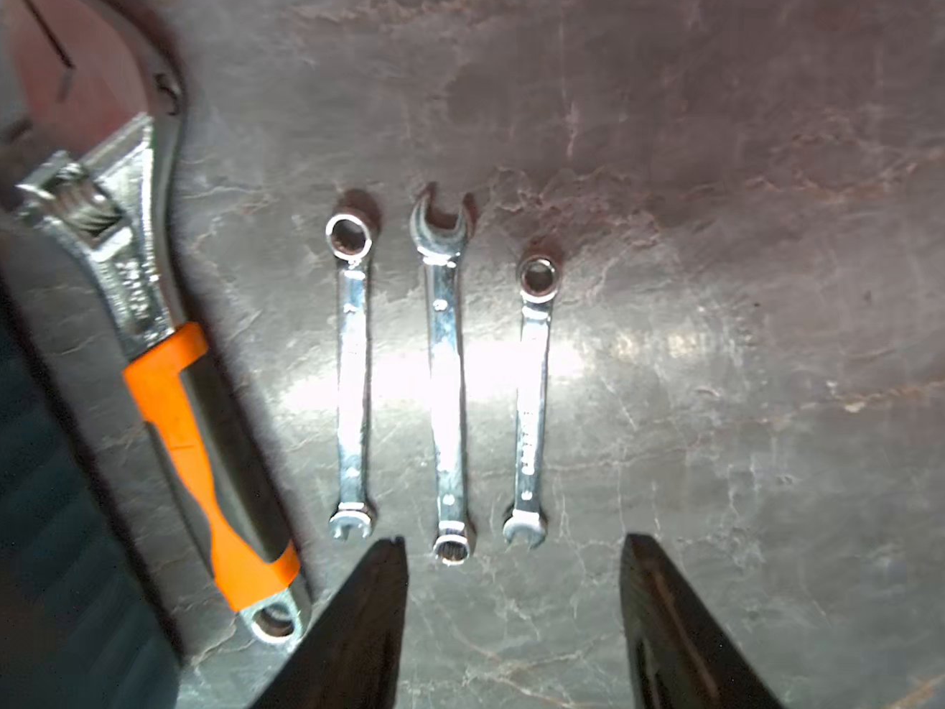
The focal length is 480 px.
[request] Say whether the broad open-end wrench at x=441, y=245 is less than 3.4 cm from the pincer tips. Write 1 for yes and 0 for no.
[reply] 0
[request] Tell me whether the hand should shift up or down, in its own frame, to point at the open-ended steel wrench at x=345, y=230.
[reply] up
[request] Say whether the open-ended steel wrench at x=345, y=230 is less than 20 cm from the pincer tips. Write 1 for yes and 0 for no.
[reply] 1
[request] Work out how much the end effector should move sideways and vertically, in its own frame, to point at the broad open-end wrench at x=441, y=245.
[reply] left by 1.9 cm and up by 4.1 cm
